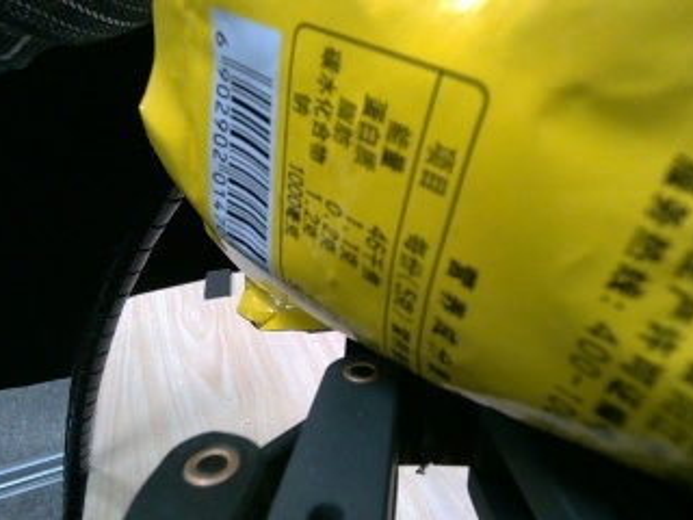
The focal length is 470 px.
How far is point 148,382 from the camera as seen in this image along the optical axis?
301mm

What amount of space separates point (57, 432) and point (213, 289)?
1.05 meters

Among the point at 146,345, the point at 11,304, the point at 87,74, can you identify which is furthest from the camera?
the point at 11,304

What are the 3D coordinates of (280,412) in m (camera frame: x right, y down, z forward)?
(-0.037, 0.087, 0.268)

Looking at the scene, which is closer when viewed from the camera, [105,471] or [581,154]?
[581,154]

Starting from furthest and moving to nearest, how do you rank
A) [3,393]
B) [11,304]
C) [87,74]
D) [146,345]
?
1. [3,393]
2. [11,304]
3. [87,74]
4. [146,345]

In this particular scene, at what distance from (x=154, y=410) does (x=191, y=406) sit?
21 mm

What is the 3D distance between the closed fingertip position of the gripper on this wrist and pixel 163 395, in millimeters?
228

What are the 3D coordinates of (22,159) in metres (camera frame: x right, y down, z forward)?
(-0.539, -0.168, 0.800)

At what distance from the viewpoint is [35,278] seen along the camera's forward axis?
944 mm

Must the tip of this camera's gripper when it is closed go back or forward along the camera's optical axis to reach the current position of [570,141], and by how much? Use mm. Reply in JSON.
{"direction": "back", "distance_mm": 67}

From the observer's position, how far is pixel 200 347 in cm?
32.9

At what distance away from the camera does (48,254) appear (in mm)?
921

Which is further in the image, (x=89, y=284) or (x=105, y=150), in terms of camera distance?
(x=89, y=284)

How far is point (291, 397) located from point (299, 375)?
0.74 inches

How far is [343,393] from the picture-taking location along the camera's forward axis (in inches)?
2.82

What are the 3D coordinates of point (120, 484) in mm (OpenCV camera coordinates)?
(-111, 111, 234)

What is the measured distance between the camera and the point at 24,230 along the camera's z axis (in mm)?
878

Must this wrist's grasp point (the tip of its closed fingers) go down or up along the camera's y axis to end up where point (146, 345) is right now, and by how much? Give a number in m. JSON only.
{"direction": "down", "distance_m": 0.052}

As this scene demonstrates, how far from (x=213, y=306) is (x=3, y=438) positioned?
1.14m

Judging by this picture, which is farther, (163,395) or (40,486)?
(40,486)

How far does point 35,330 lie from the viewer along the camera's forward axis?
1017 millimetres

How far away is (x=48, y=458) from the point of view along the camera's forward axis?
3.613 feet

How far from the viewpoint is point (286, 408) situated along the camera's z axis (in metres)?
0.27

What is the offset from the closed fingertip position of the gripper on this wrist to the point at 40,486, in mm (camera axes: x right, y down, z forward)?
(-674, 480, 918)

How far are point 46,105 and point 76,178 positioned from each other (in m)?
0.13

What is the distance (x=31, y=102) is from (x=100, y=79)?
11.0 centimetres
